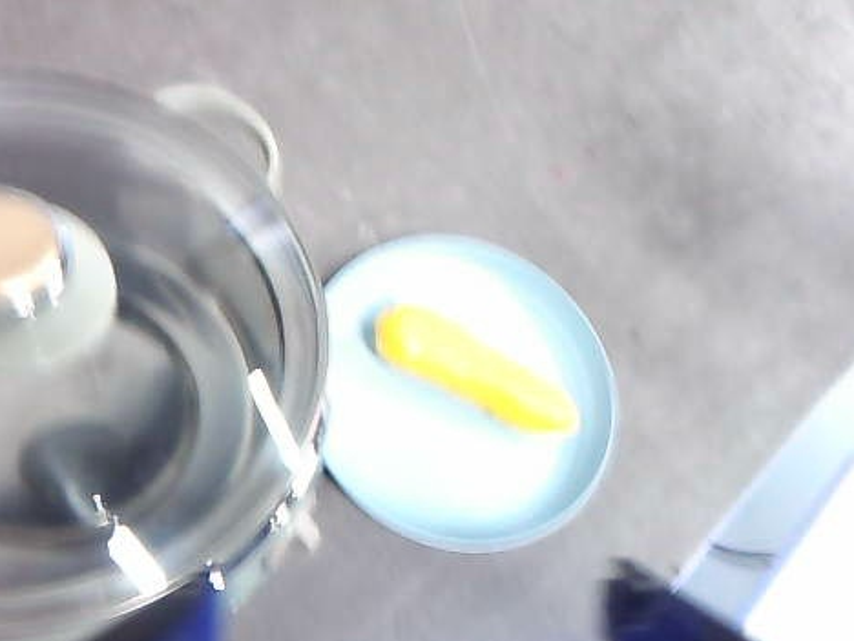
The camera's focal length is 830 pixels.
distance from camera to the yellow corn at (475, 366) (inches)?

About 19.3 in.

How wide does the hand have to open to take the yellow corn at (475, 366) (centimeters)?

About 3.6 cm.

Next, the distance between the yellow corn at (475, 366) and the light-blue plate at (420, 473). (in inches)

About 2.8 in.

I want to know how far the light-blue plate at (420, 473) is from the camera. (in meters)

About 0.488 m.

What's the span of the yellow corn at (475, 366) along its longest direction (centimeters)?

About 13.8 cm.

